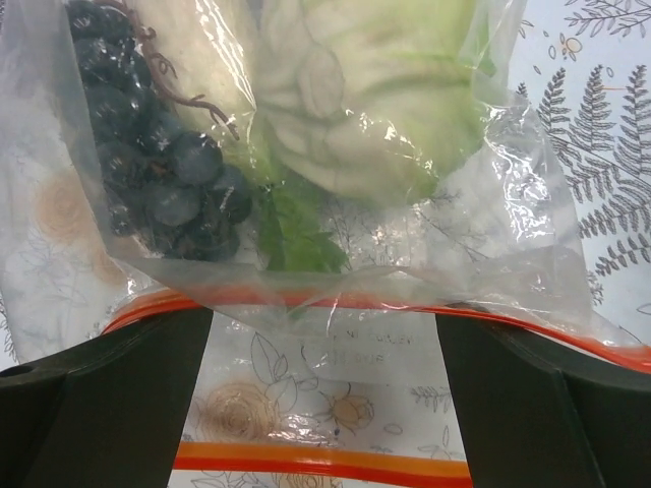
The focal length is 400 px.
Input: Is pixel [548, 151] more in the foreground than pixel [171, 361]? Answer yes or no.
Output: No
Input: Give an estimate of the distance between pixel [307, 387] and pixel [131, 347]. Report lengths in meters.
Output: The distance from pixel [307, 387] to pixel [131, 347] is 0.118 meters.
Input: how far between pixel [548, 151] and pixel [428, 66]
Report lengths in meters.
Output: distance from pixel [548, 151] to pixel [428, 66] is roughly 0.081 meters
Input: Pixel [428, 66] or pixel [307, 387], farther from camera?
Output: Ranking pixel [428, 66] and pixel [307, 387] by depth, the farther comes out as pixel [307, 387].
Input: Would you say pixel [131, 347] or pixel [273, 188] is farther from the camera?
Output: Depth comparison of pixel [131, 347] and pixel [273, 188]: the farther is pixel [273, 188].
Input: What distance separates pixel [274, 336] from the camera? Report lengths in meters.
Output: The camera's distance to pixel [274, 336] comes out to 0.197 meters.
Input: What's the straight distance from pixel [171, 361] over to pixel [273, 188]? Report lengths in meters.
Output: The real-world distance between pixel [171, 361] and pixel [273, 188] is approximately 0.076 meters.
